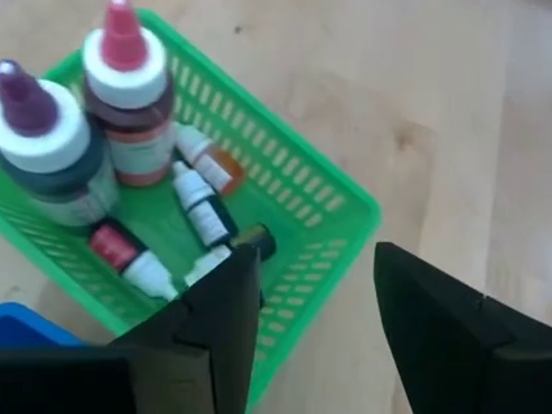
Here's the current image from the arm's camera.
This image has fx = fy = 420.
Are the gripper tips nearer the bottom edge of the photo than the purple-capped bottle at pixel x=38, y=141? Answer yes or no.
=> yes
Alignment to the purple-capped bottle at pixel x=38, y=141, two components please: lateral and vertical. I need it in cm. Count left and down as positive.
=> (8.1, -2.5)
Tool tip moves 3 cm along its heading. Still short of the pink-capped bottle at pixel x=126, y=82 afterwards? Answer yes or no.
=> yes
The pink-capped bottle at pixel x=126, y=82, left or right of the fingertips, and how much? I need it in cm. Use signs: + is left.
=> 5.9
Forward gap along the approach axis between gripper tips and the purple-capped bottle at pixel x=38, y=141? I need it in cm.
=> 2.5
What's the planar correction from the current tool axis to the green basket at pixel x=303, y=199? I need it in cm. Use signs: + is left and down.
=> (-0.4, 2.7)
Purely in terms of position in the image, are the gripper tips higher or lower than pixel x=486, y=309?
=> higher
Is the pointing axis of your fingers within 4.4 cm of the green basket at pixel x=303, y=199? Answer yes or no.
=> yes
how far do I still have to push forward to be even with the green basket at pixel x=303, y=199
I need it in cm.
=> 10.7
